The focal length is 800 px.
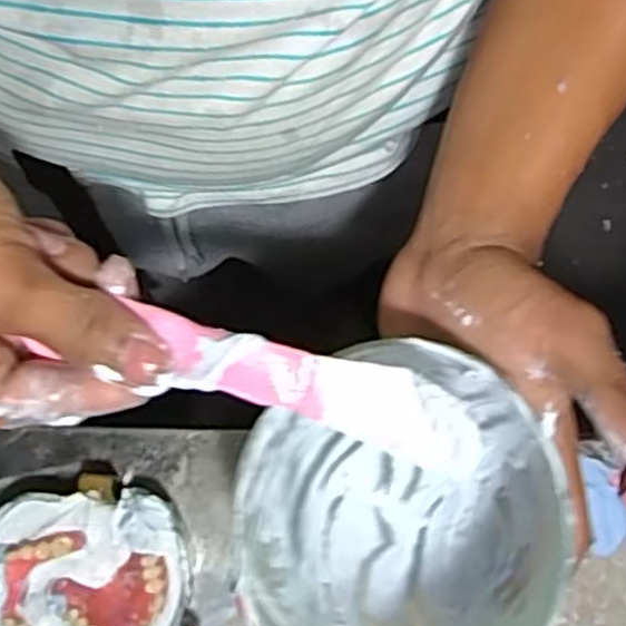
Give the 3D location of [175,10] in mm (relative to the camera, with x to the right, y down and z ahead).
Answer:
(-47, -104, 270)

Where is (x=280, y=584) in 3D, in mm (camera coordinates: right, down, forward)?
(-13, 107, 327)

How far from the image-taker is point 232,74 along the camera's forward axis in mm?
299

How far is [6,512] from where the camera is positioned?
413 millimetres

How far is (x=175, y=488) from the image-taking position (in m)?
0.441

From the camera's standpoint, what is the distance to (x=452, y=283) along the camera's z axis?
32.2 cm

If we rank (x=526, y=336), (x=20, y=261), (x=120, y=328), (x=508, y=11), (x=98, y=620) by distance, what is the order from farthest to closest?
(x=98, y=620) > (x=508, y=11) > (x=526, y=336) > (x=120, y=328) > (x=20, y=261)

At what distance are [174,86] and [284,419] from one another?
13.9 cm

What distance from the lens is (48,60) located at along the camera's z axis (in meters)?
0.289

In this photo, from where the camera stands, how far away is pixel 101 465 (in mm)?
441

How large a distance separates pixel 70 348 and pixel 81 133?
0.108 m

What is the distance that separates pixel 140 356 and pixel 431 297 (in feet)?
0.407

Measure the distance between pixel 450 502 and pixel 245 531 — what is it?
0.101m

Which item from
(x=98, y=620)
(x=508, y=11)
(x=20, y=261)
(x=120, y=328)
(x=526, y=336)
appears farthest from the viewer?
(x=98, y=620)

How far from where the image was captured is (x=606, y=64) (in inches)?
12.64

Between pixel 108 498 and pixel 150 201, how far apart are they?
154mm

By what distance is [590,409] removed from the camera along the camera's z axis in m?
0.282

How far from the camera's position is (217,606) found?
42.8 centimetres

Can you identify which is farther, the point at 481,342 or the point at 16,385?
the point at 481,342

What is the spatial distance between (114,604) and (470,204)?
26.3cm

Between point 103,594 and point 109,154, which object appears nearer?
point 109,154

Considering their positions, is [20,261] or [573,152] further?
[573,152]

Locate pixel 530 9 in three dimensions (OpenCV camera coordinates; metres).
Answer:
(0.092, -0.129, 0.331)
